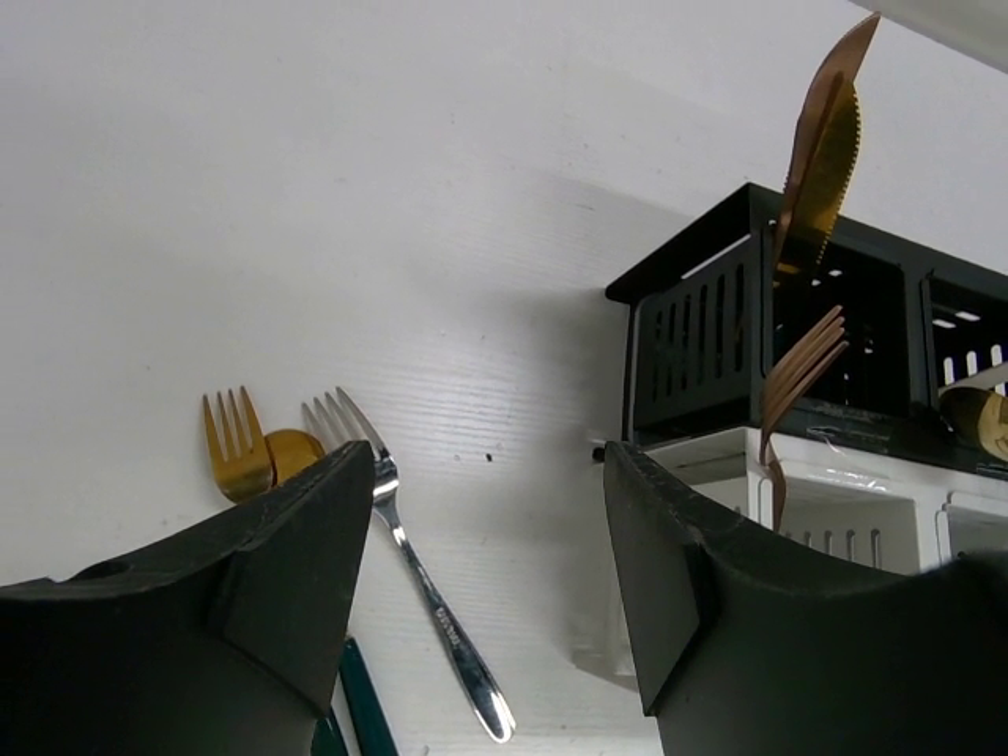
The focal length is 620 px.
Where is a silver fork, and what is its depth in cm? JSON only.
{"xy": [337, 421], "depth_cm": 30.2}
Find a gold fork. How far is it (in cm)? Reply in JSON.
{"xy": [243, 465], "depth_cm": 27.4}
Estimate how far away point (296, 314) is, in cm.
31.0
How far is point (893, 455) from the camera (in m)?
0.252
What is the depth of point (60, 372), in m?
0.269
